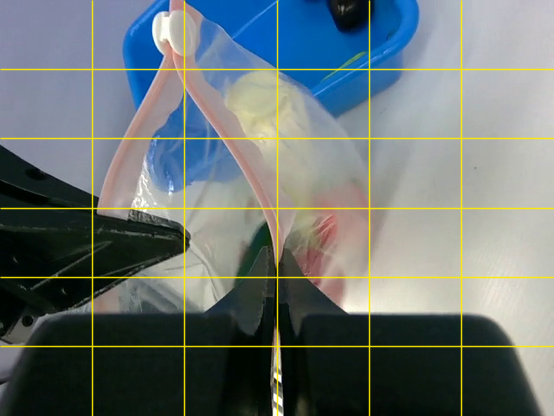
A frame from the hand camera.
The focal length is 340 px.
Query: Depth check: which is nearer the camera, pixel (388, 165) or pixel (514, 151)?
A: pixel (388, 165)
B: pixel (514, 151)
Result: B
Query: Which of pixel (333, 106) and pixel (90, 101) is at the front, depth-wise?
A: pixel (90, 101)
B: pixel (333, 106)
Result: B
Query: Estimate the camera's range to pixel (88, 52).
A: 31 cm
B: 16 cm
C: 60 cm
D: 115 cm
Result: C
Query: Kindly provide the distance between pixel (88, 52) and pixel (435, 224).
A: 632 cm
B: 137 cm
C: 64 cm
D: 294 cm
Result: C
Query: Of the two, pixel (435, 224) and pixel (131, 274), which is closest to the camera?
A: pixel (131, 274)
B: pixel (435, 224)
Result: A
